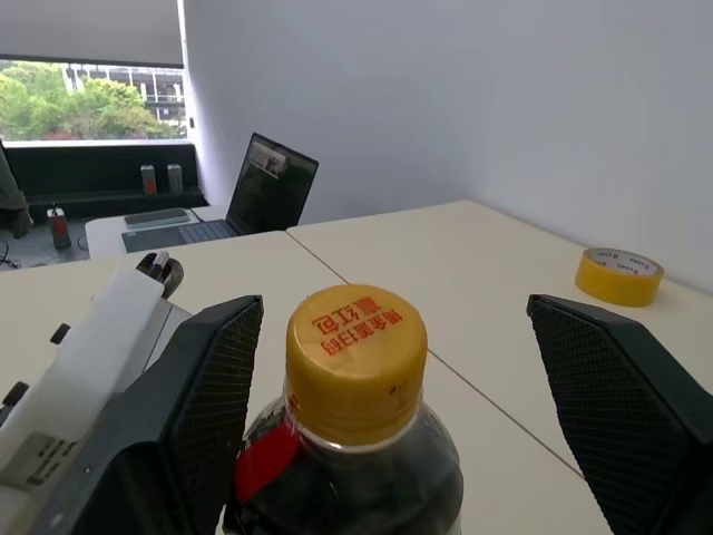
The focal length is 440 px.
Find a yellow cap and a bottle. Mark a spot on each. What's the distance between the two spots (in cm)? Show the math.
Yellow cap: pixel (358, 346), depth ≈ 7.8 cm
Bottle: pixel (348, 454), depth ≈ 8.2 cm
Gap in the image plane ≈ 2.1 cm
Depth gap = 8.2 − 7.8 = 0.4 cm
Total distance = √(gap in the image plane² + depth gap²) = √(2.1² + 0.4²) = 2.1 cm
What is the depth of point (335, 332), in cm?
8.0
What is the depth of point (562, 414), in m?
0.089
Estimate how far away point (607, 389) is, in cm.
7.4
